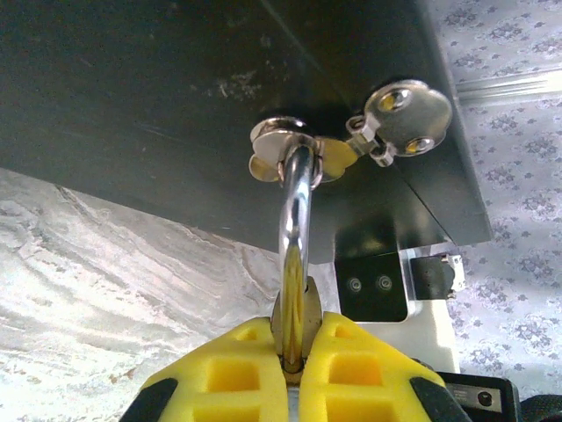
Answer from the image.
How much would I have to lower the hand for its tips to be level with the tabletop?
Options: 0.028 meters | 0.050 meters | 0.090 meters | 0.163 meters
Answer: 0.090 meters
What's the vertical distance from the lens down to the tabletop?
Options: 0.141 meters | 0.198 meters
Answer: 0.141 meters
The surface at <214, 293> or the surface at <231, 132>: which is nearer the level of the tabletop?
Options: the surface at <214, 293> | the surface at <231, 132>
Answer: the surface at <214, 293>
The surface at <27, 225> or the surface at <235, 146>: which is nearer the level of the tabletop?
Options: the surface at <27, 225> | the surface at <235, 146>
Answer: the surface at <27, 225>
